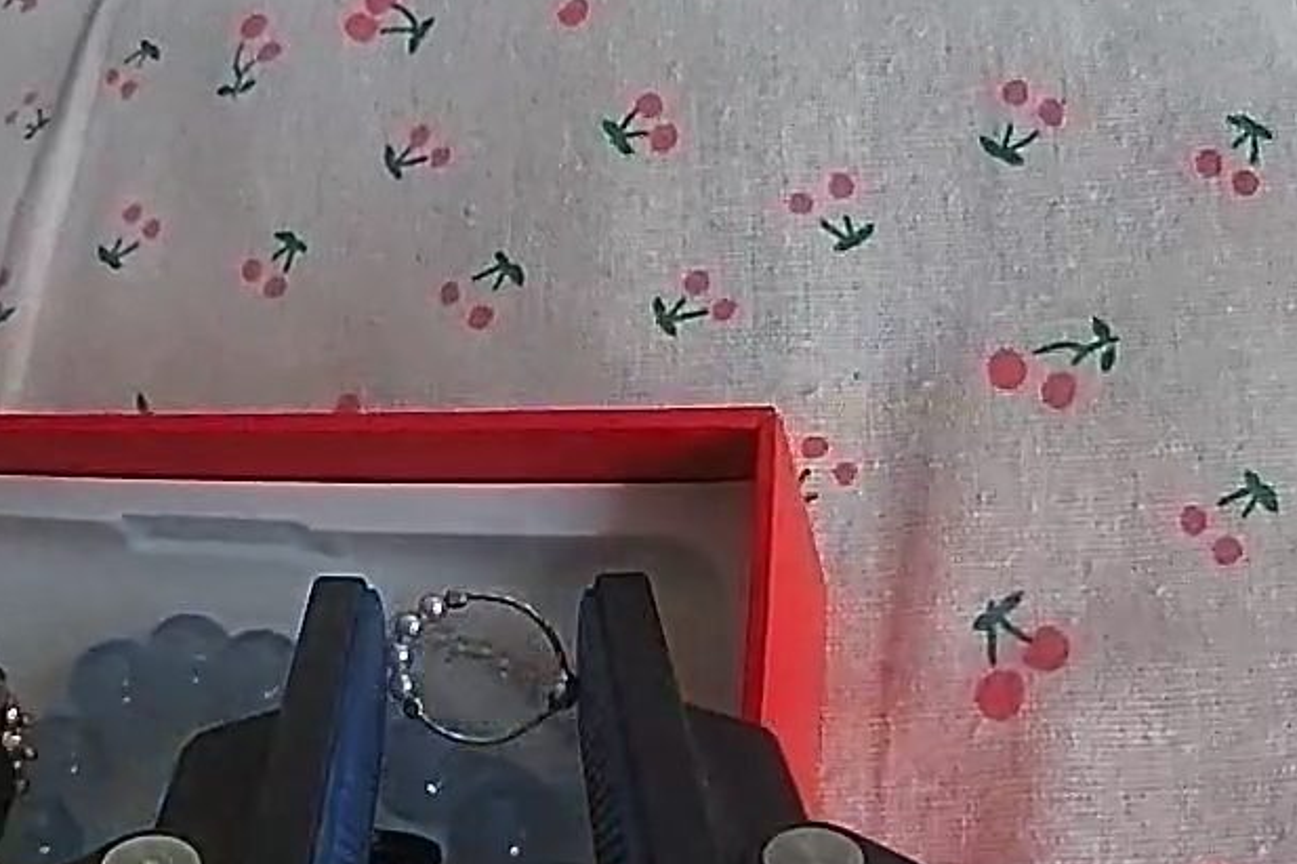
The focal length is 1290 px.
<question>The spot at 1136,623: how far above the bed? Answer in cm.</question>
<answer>0.0 centimetres.</answer>
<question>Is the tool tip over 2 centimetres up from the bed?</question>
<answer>Yep.</answer>
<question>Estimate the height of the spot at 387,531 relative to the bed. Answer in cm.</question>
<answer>3.4 centimetres.</answer>
